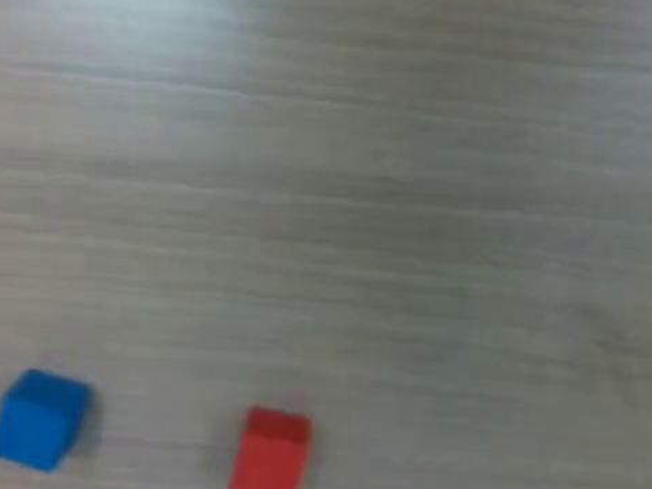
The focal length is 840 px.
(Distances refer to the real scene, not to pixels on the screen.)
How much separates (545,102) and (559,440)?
134 mm

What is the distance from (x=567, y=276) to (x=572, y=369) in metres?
0.038

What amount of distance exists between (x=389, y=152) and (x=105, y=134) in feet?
0.350

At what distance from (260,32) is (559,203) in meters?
0.128

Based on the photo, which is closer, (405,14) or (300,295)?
(405,14)

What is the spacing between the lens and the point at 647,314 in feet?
1.066

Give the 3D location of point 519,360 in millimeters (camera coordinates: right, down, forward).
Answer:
(76, 46, 330)

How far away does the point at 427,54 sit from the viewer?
0.309m

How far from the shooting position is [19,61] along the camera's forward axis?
315mm

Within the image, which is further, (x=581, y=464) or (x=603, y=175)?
(x=581, y=464)

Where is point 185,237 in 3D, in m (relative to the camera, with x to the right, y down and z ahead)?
(-0.054, -0.003, 0.325)

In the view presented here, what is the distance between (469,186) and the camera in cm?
31.7

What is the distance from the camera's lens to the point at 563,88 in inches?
12.17

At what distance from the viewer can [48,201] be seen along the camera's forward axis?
32.5 centimetres

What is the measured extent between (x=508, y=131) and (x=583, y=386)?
0.106 meters

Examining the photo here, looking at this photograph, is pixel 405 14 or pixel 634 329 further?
pixel 634 329

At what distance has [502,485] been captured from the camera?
34.1 centimetres

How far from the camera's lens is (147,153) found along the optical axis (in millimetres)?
319

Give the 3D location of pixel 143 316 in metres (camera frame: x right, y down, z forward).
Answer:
(-0.072, 0.028, 0.332)

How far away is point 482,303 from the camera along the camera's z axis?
326 mm

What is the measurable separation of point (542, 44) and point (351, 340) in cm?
13.2
